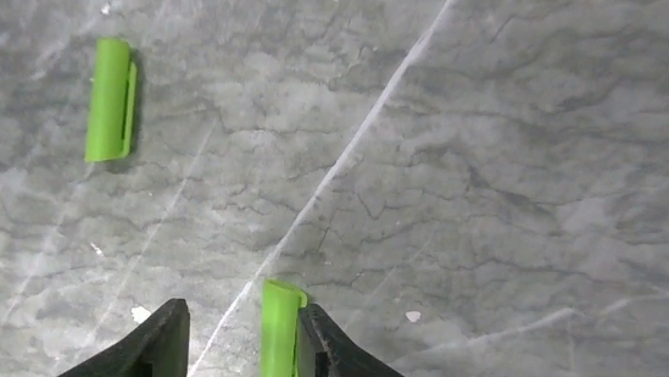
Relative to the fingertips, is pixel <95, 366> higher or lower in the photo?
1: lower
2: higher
1
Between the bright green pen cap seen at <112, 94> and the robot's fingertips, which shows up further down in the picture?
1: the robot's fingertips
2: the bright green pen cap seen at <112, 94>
1
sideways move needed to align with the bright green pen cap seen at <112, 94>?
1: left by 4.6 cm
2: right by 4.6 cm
1
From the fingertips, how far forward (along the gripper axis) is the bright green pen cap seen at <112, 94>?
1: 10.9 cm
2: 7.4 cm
2
